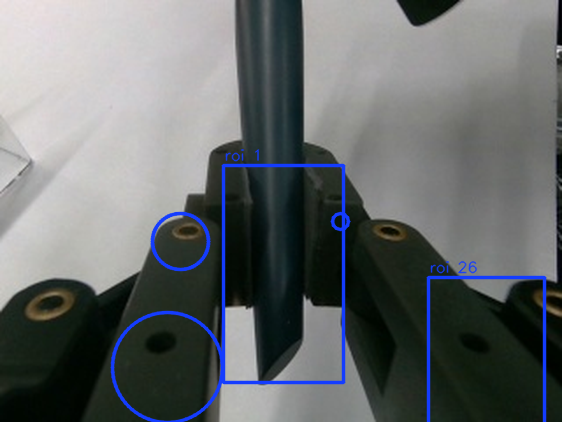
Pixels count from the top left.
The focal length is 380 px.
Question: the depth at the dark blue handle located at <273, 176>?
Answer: roughly 3.6 inches

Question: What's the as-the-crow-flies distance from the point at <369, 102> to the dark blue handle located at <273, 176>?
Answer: roughly 8.3 inches

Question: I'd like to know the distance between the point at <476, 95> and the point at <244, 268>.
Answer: roughly 10.5 inches

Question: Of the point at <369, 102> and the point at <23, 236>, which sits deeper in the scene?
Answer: the point at <369, 102>

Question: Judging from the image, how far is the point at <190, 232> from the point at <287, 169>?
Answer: roughly 1.1 inches

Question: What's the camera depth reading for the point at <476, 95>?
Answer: roughly 11.4 inches

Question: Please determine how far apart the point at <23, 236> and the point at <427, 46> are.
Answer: roughly 12.8 inches

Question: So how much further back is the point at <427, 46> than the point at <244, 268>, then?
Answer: roughly 9.1 inches

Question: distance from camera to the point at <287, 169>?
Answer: roughly 3.6 inches

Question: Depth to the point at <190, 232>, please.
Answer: roughly 3.2 inches

